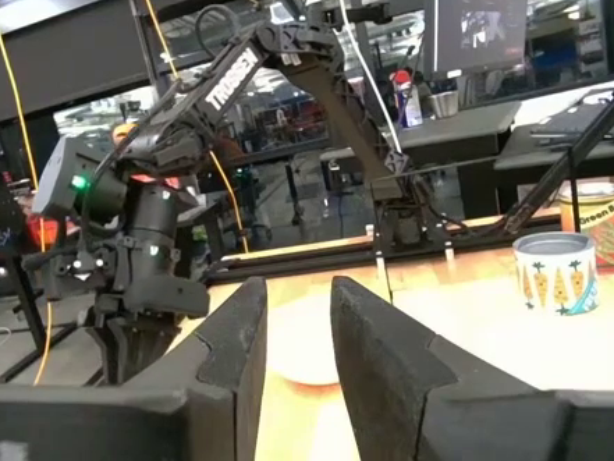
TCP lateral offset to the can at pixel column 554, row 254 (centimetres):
right 26
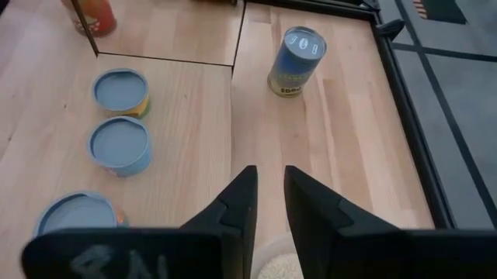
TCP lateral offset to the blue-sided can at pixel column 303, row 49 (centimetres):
right 7
